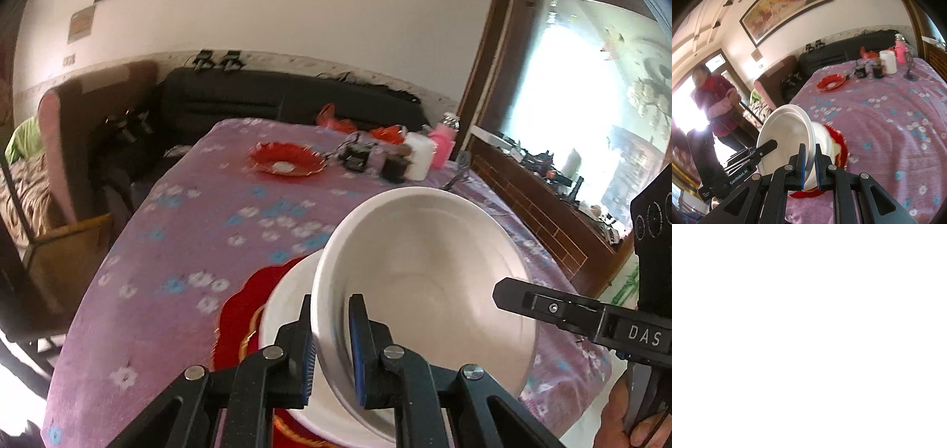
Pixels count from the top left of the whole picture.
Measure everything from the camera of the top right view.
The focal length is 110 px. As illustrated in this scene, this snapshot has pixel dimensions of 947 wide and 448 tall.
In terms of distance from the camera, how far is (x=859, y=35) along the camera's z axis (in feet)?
3.489

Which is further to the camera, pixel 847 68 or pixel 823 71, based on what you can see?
pixel 823 71

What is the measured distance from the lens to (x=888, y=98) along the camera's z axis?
0.290 metres

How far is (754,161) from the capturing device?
0.133 metres

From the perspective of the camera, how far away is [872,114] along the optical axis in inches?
11.22

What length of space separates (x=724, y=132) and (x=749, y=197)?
94.0cm

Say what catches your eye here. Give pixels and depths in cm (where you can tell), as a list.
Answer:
- pink bottle (900, 50)
- white mug (888, 61): 32.9 cm

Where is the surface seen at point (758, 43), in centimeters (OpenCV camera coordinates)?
(-109.3, -168.4, 173.5)

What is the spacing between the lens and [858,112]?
321 millimetres

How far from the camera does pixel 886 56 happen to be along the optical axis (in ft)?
1.060

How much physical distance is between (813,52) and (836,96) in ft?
4.661

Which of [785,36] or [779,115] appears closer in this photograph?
[779,115]

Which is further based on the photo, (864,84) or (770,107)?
(770,107)

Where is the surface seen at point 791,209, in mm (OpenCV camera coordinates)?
(-40, 219, 184)

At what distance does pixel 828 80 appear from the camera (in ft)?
1.826

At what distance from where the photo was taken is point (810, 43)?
58.46 inches

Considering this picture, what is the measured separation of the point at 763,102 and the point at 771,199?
2321 mm

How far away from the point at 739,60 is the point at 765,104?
1821 mm
